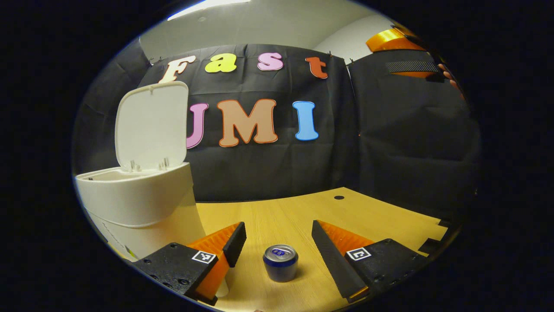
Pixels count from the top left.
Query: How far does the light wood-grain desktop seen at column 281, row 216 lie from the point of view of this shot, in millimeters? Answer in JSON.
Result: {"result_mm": 495}
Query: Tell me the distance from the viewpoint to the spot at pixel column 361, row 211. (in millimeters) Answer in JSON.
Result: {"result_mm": 432}
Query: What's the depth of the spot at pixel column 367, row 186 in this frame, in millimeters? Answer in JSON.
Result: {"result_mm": 752}
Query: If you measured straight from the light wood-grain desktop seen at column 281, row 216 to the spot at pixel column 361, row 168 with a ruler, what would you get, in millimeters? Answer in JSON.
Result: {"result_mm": 637}
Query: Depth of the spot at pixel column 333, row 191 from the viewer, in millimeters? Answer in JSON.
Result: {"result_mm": 737}
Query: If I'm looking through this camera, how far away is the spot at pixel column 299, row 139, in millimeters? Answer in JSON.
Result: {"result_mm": 772}
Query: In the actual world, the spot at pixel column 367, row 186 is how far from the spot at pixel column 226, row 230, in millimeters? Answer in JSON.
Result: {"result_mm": 922}
